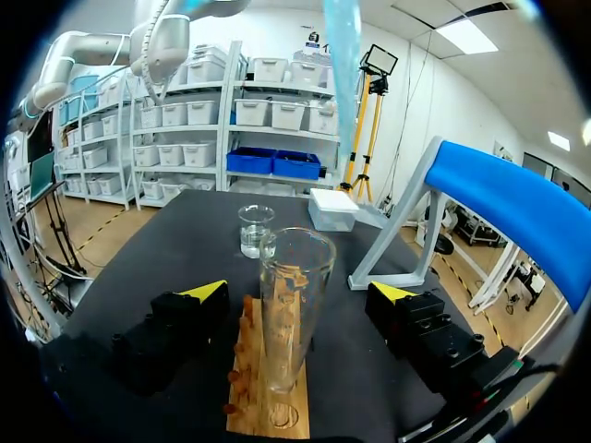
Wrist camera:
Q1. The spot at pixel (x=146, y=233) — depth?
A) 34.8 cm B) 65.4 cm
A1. A

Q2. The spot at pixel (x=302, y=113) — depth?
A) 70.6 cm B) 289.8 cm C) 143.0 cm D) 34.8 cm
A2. C

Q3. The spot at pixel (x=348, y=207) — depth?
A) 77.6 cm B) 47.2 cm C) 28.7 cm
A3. B

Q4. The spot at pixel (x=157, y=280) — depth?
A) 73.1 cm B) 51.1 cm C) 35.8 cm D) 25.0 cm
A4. D

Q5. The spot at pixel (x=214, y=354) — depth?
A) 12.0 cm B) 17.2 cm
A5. B

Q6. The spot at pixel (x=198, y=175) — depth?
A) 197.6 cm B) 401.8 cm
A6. A

